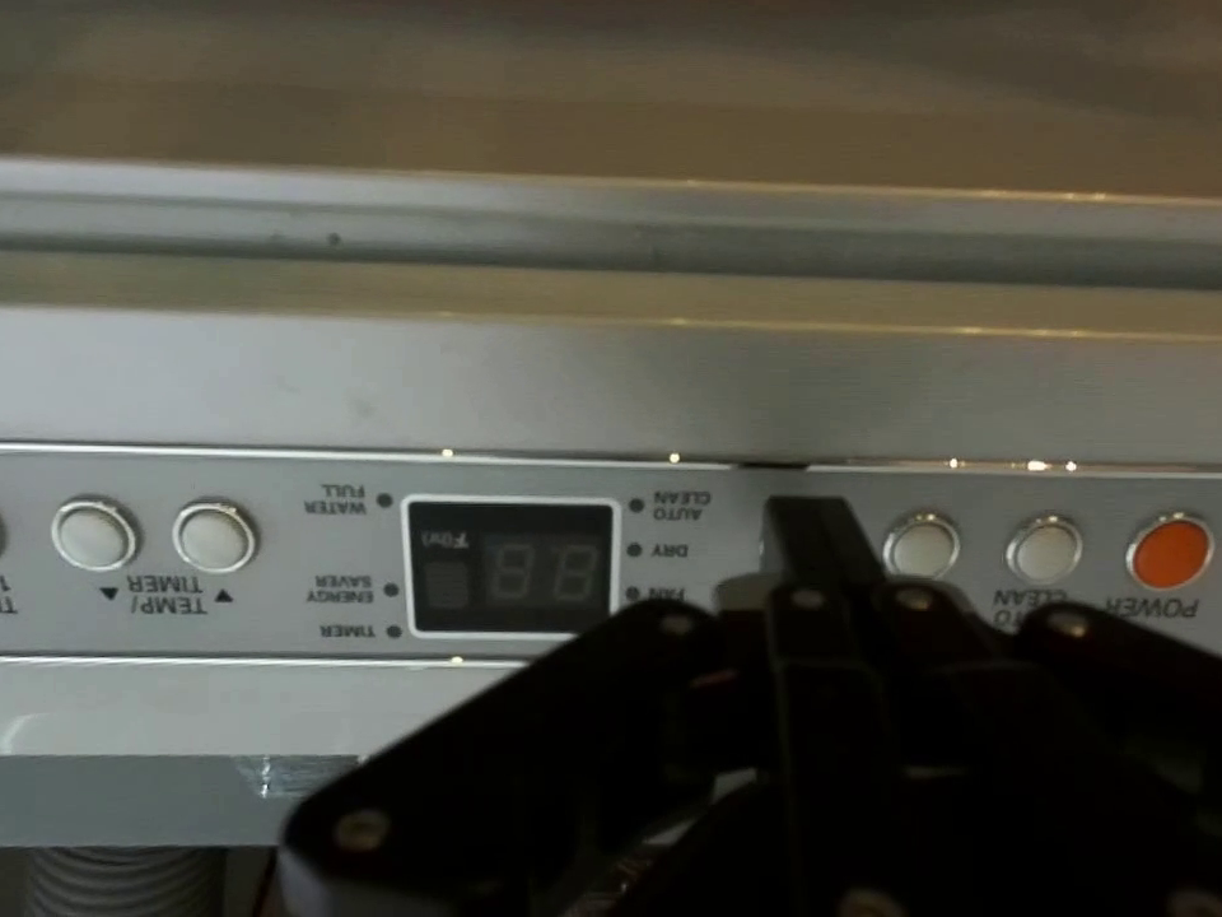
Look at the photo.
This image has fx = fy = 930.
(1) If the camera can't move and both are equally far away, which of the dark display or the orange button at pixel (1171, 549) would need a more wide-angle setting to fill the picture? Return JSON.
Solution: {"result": "the dark display"}
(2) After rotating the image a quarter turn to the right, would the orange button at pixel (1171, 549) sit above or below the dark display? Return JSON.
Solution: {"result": "below"}
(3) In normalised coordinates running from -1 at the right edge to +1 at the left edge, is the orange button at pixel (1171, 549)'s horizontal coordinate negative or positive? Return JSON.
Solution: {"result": "negative"}
